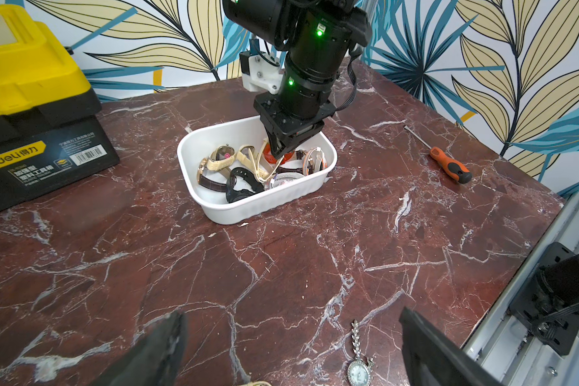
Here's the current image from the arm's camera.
* **the round-faced silver watch at [360, 371] left/right from fingers:** 8 cm to the right
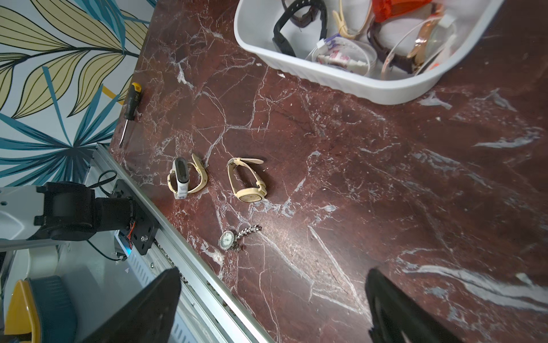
* **the cream rubbery watch at [179, 168] left/right from fingers:** 15 cm to the left
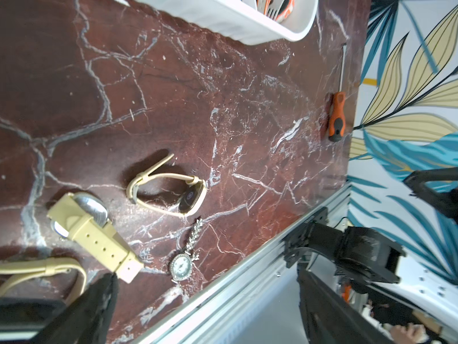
* **the cream-strapped watch at [80, 221] left/right from fingers:** 9 cm to the left
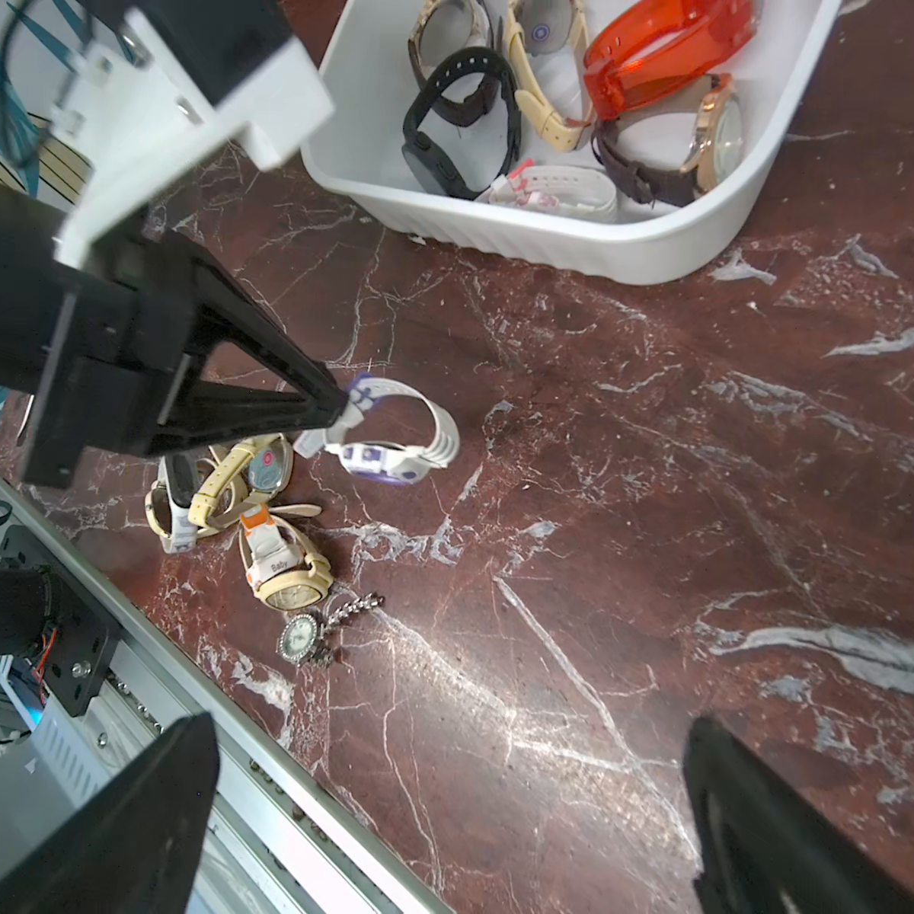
* **the cream-strapped watch at [288, 573] left/right from fingers:** 9 cm to the left
